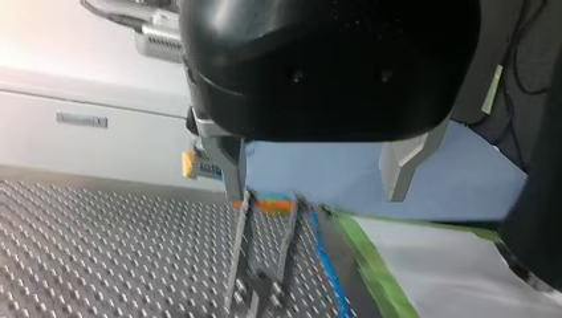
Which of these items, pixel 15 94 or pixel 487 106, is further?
pixel 487 106

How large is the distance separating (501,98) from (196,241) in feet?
3.021

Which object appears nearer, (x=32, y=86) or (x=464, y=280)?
(x=464, y=280)

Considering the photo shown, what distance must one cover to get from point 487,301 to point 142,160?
0.891 metres

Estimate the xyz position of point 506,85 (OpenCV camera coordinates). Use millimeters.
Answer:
(571, -222, 1043)

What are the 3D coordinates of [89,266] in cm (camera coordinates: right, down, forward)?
(-19.3, 9.4, 39.8)

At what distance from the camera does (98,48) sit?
3.838 feet

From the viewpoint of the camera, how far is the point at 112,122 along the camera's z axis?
1.047 metres

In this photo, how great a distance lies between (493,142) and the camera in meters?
1.068

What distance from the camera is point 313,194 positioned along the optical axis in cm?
76.3

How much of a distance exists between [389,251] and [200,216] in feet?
0.890

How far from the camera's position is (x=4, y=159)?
3.357 ft

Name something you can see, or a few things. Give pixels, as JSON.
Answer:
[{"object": "cable", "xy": [328, 269]}]

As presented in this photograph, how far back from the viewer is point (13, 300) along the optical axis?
0.333 m

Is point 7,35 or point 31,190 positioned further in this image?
point 7,35

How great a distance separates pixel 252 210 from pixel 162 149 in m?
0.957

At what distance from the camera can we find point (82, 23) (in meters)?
1.140

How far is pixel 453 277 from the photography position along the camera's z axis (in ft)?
1.801
